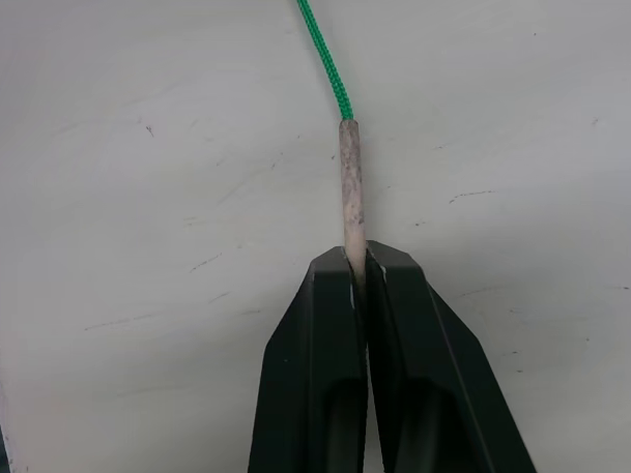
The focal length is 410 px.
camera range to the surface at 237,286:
0.102 meters
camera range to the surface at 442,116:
0.107 meters
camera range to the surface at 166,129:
0.110 meters
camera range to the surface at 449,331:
0.067 meters
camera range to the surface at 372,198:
0.102 meters
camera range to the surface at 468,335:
0.067 meters
